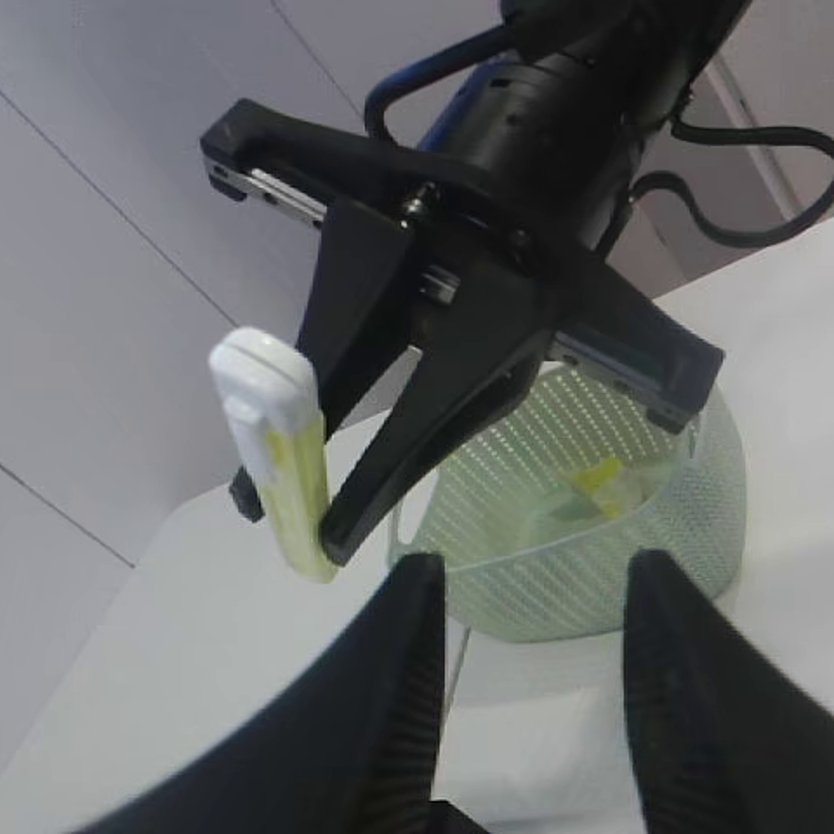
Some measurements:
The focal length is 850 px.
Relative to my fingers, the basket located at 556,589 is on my right.
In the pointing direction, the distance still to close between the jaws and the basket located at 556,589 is 28.8 centimetres.
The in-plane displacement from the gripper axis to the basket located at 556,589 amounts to 1.7 centimetres right and 19.3 centimetres down.
